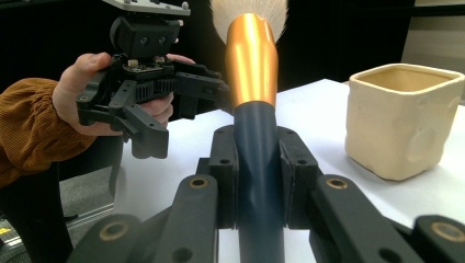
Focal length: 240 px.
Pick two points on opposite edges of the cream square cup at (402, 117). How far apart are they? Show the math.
True size ≈ 13.5 cm
Edge pixels: (395, 180), (408, 64)
Size in the image = √((408 − 395)² + (180 − 64)²) = 117 px
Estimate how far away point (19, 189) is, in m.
0.372
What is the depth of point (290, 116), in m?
0.452
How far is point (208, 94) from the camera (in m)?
0.232
